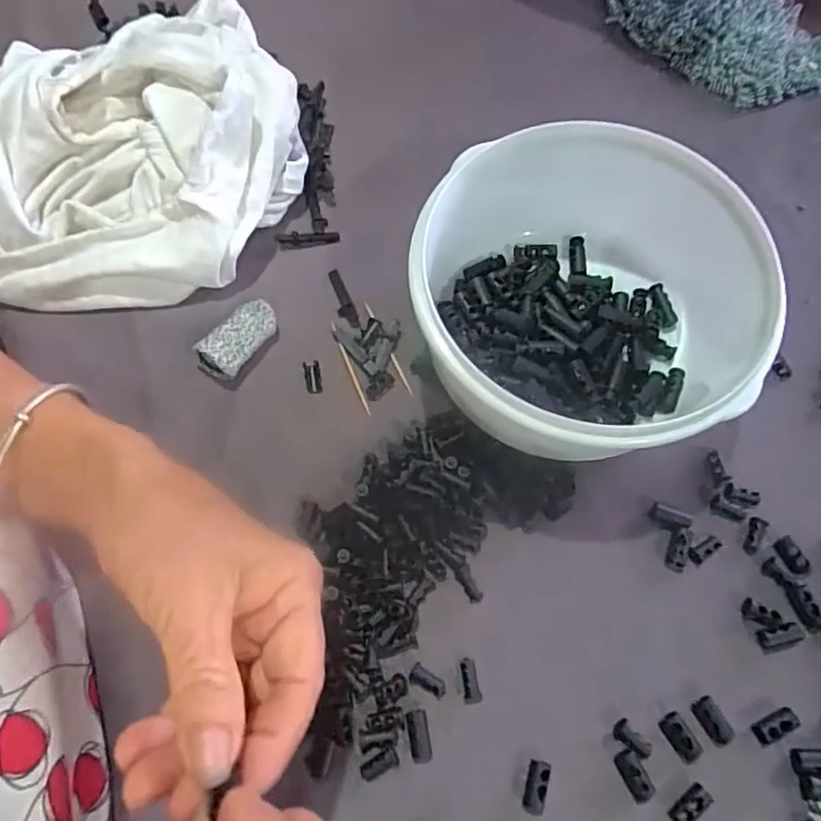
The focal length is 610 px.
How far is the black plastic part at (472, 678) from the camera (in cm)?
27.9
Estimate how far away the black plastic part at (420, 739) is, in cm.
26.9
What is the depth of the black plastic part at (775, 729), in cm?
26.8
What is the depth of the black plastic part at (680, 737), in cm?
26.7
